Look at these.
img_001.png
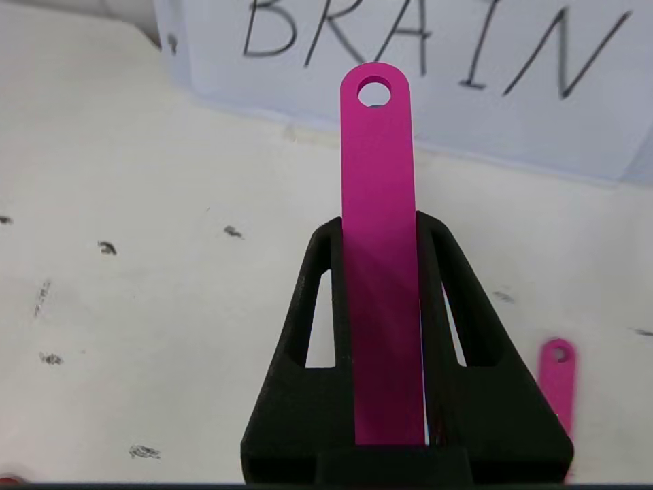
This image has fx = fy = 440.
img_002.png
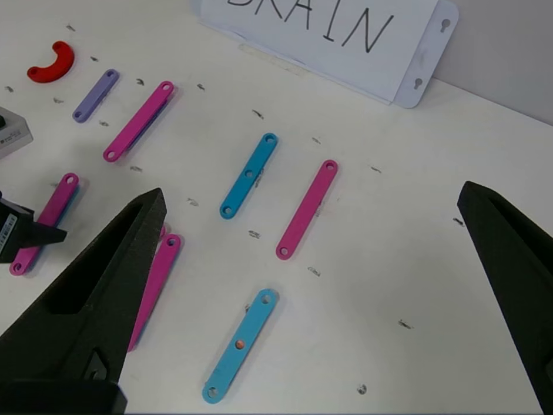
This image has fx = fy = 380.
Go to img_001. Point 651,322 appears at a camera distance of 0.238 metres.
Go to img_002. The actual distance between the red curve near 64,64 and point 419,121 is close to 0.479 metres.
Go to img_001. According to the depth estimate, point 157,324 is 0.273 metres from the camera.
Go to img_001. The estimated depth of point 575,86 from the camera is 0.243 metres.
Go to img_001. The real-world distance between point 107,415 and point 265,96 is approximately 0.225 metres.
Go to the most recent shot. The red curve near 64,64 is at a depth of 0.531 metres.
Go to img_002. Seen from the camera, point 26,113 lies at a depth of 0.513 metres.
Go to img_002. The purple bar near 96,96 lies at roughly 0.506 metres from the camera.
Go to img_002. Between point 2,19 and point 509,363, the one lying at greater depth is point 2,19.
